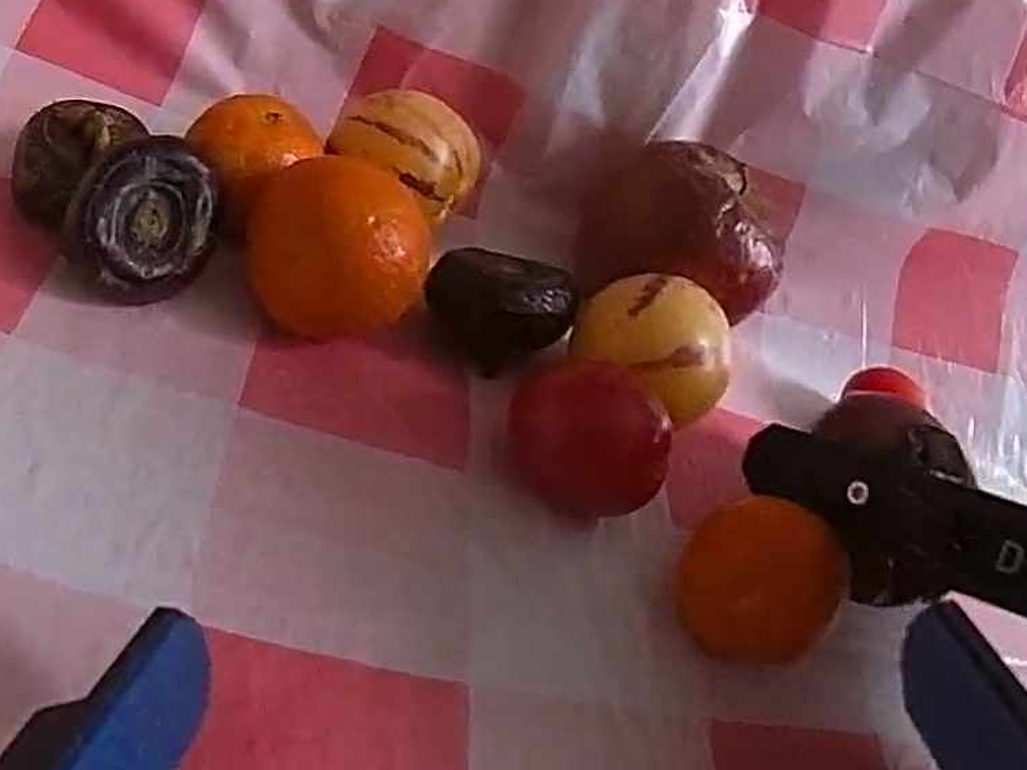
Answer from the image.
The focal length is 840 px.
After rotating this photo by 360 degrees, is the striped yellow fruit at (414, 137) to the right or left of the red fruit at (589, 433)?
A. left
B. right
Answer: A
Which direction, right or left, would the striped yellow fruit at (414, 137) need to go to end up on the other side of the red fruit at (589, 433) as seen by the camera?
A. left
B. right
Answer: B
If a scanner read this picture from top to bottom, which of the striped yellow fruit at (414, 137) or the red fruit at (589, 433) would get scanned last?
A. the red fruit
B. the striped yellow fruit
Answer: A
